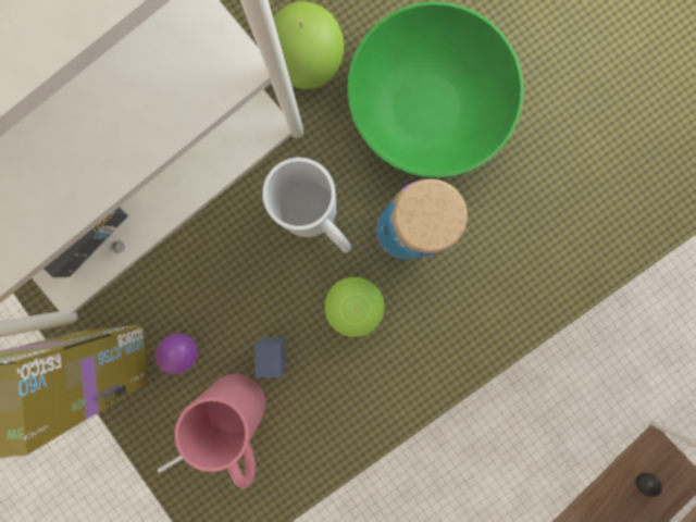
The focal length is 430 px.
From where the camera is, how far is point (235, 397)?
41.9 centimetres

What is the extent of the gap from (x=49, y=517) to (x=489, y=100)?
4.557 feet

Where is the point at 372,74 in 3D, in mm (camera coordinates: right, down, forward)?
(27, -207, 477)

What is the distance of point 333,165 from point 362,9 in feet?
0.61

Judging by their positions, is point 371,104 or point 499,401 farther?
point 499,401

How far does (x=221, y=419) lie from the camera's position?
486 mm

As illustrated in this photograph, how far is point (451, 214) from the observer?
34.7cm

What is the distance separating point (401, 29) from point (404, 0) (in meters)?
0.06

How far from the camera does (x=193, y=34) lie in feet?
1.12

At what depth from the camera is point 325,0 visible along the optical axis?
49.9cm

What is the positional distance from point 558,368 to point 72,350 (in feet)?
3.65

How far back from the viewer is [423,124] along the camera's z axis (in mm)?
495

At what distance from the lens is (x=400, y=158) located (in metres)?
0.47

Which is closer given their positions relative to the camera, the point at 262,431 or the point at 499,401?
the point at 262,431

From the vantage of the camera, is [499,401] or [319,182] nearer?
[319,182]

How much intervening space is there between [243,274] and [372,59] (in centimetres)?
28.0

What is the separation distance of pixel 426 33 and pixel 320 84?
0.13m

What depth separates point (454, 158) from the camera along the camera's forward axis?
1.566 ft

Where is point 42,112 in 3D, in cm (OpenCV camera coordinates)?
(-24.2, -11.8, 34.0)

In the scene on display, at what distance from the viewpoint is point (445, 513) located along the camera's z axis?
43.80 inches

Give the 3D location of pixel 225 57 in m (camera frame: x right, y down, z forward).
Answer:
(-0.098, -0.163, 0.343)
